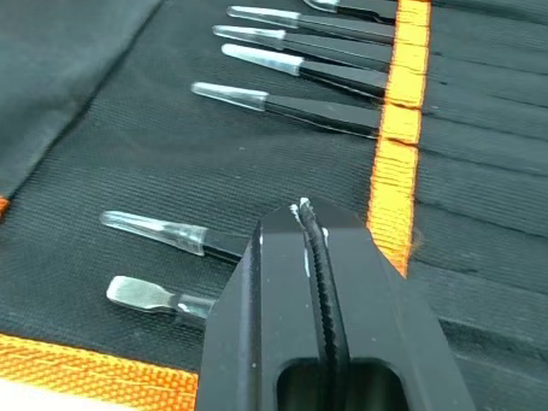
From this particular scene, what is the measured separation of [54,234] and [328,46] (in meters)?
0.098

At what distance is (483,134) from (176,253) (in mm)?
86

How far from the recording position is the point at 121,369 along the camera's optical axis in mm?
91

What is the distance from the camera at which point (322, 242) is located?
0.079 meters

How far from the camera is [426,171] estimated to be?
4.66 inches

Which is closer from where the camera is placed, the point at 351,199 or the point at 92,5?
the point at 351,199

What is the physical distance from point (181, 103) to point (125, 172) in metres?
0.030

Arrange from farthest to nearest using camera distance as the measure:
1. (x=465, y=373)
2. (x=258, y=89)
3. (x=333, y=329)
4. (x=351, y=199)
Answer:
(x=258, y=89)
(x=351, y=199)
(x=465, y=373)
(x=333, y=329)

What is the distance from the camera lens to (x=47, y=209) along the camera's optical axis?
0.365ft

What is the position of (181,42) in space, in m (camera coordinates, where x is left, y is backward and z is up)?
(0.030, -0.151, 0.053)

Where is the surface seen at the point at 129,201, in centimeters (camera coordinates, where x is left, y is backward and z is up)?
(3.5, -11.3, 0.1)

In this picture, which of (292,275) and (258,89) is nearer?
(292,275)

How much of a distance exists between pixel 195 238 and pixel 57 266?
32mm

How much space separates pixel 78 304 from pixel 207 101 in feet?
0.220

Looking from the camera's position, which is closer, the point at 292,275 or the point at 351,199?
the point at 292,275

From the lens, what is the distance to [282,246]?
7.8cm

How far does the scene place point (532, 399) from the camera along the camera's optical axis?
91mm

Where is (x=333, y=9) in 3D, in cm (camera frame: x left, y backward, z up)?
(-2.1, -16.4, 6.9)

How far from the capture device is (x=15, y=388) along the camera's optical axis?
0.293 ft

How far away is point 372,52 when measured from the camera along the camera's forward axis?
14.7cm

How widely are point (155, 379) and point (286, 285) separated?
39mm

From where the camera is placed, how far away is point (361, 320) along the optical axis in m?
0.063

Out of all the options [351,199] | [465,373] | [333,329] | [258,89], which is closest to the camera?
[333,329]
